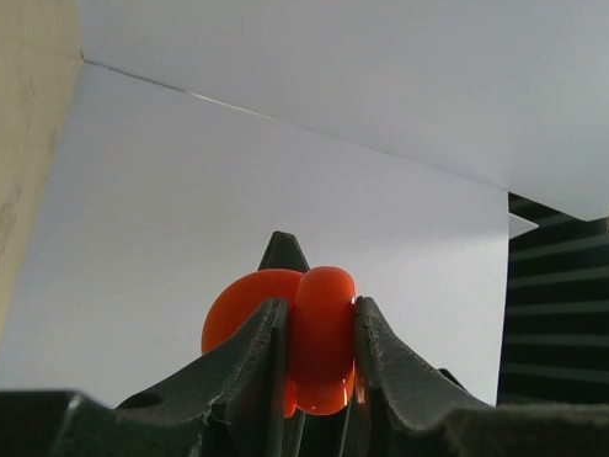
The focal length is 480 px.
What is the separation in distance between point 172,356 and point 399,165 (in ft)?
1.890

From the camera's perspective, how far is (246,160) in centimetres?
87.7

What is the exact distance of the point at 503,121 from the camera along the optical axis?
80.4 cm

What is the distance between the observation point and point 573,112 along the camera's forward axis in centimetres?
74.8

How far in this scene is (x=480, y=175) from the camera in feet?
3.372

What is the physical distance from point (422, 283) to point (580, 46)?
52.5 cm

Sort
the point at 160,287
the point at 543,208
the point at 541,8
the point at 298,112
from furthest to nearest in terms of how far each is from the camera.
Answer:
the point at 543,208
the point at 298,112
the point at 160,287
the point at 541,8

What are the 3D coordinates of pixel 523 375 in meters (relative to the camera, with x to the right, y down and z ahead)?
(1.162, 0.778, 2.439)

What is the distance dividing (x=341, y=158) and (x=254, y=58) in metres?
0.286

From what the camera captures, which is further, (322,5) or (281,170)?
(281,170)

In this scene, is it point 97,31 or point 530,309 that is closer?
point 97,31

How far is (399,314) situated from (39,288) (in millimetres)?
609

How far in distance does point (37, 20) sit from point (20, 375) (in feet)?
1.514

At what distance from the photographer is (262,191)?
2.870 ft

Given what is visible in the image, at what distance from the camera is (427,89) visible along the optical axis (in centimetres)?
75.0

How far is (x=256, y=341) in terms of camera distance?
0.102m

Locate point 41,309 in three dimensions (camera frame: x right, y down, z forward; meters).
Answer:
(-0.371, 0.115, 0.706)

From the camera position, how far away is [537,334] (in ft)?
7.806

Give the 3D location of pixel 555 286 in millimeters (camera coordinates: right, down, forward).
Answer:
(1260, 291, 2295)

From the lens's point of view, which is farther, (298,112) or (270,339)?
(298,112)

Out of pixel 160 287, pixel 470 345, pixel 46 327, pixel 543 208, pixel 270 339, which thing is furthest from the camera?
pixel 543 208

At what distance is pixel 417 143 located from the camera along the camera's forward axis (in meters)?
0.929

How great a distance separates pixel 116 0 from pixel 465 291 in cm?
82.0
